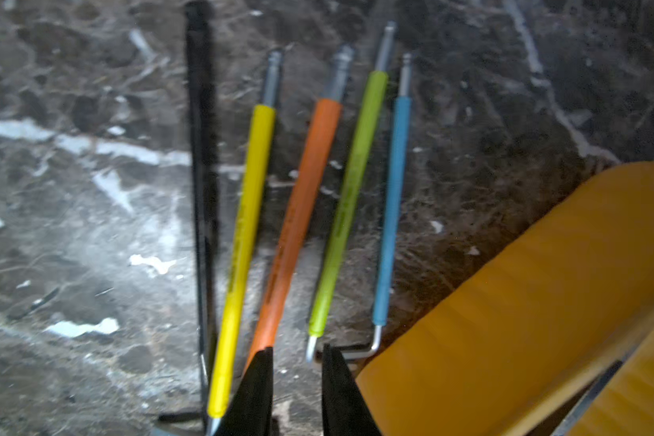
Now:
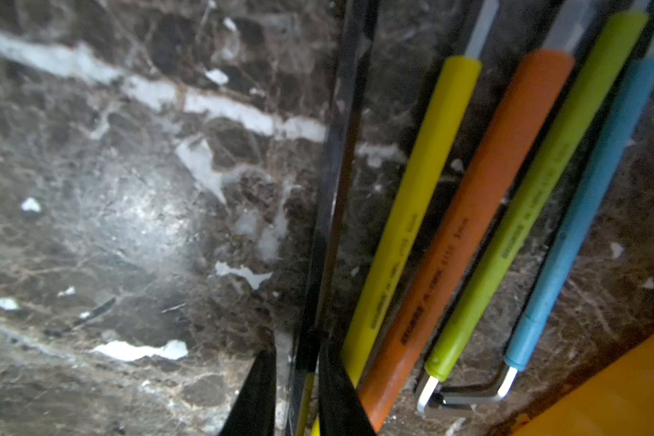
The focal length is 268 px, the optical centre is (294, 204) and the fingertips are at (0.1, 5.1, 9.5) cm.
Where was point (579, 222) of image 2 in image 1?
[391, 207]
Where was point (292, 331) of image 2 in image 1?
[197, 306]
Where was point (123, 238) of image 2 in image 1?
[62, 242]
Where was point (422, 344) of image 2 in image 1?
[282, 302]
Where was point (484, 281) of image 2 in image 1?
[330, 255]
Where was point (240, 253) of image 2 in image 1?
[148, 247]
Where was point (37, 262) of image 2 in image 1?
[1, 263]
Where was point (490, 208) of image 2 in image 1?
[307, 201]
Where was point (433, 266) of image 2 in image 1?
[280, 244]
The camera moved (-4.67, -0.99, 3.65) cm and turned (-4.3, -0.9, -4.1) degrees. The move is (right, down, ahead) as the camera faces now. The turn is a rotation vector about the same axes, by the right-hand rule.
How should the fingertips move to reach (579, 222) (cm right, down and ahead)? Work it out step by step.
Same point in image 1: (391, 207)
Lens distortion: small
Without the rotation = (391, 207) rotated by (4.3, 0.9, 4.1) degrees = (396, 194)
Disparity in x = 396 - 579 = -183 px
Pixels from centre = 396 - 294 = 102 px
Depth = (focal length * move right - pixels from centre * move ahead) / disparity = (268 * (-4.67) - 102 * 3.65) / (-183) = (-1251.56 - 372.3) / (-183) = -1623.86 / (-183) = 8.9 cm
Right of the camera = (x - centre x) * depth / focal length = (579 - 294) * 8.9 / 268 = 9.5 cm
Down from the camera = (y - centre y) * depth / focal length = (222 - 204) * 8.9 / 268 = 0.6 cm
Offset = (right, down, depth) - fingertips = (9.5, 0.6, 8.9) - (0.1, 5.1, 9.5) = (9.4, -4.5, -0.6) cm
Would closing now pinch that exact spot? no
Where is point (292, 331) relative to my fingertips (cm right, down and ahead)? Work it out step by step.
Same point in image 1: (197, 306)
Lens distortion: small
Without the rotation = (197, 306) rotated by (4.3, 0.9, 4.1) degrees = (198, 276)
Disparity in x = 198 - 292 = -94 px
Pixels from centre = 198 - 294 = -96 px
Depth = (focal length * move right - pixels from centre * move ahead) / disparity = (268 * (-4.67) - (-96) * 3.65) / (-94) = (-1251.56 - (-350.4)) / (-94) = -901.16 / (-94) = 9.6 cm
Right of the camera ~ -0.1 cm
Down from the camera ~ 4.2 cm
Offset = (right, down, depth) - fingertips = (-0.1, 4.2, 9.6) - (0.1, 5.1, 9.5) = (-0.2, -0.9, 0.1) cm
Would closing now pinch that exact spot? yes
